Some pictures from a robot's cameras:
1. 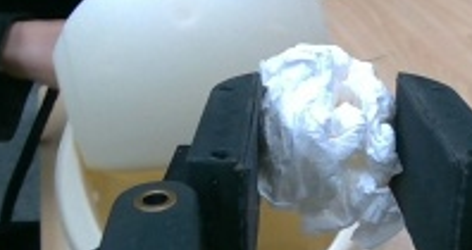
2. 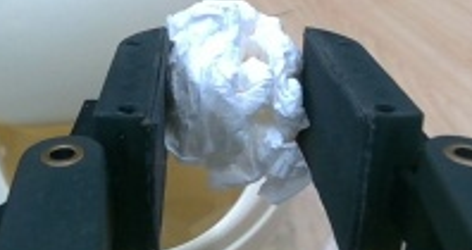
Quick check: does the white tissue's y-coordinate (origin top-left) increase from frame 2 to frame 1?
yes
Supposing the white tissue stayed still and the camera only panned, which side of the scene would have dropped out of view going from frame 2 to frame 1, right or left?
right
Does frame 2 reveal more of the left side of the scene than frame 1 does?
no
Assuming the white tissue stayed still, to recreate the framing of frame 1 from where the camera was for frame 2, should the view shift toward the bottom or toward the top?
toward the top
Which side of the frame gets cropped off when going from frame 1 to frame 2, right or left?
left
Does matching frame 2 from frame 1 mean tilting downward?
yes
